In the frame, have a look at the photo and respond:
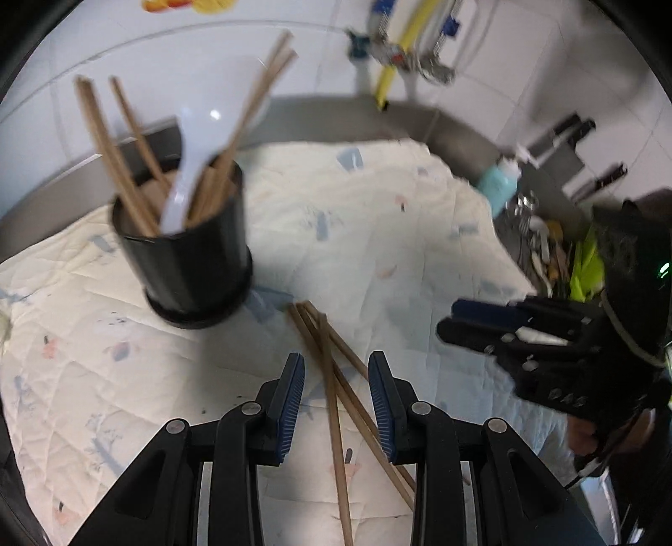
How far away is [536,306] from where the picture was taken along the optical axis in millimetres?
147

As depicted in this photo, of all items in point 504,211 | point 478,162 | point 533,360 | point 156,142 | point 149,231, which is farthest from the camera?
point 504,211

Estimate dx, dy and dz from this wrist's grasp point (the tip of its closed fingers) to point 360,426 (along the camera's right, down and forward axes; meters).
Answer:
(0.019, 0.074, 0.058)

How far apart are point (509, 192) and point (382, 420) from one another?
1.581ft

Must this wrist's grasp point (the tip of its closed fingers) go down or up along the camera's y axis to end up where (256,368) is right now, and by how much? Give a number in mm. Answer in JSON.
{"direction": "down", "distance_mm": 28}

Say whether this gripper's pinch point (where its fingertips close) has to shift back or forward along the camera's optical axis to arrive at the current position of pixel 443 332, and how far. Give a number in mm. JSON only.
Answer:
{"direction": "forward", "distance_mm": 27}

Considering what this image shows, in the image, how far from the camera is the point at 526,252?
1.367 feet

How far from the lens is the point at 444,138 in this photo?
1.506 feet

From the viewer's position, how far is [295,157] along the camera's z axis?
0.31 meters

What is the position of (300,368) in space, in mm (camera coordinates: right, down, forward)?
(-17, 36, 116)

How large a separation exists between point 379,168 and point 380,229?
146mm

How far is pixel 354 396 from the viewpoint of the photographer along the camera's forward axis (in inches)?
7.93

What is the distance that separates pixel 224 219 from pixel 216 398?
136mm

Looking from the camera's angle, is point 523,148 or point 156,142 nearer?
point 156,142

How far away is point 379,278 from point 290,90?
27.6 cm

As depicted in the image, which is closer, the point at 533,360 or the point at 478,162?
the point at 533,360

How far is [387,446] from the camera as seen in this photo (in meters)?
0.07

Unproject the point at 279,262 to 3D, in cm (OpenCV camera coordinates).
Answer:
(-5.9, -3.0, 26.0)

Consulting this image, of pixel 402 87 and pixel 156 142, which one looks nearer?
pixel 156 142

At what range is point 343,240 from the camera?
11.63 inches

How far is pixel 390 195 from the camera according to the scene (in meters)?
0.36

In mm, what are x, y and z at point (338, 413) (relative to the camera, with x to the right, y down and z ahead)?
(2, 98, 193)

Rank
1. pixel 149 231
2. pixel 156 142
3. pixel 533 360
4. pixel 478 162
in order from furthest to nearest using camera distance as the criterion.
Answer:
pixel 478 162, pixel 156 142, pixel 149 231, pixel 533 360

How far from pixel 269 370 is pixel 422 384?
0.14 m

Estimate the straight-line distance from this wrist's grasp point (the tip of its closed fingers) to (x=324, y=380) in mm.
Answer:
85

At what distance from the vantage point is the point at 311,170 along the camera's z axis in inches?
12.98

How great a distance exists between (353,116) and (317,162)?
107mm
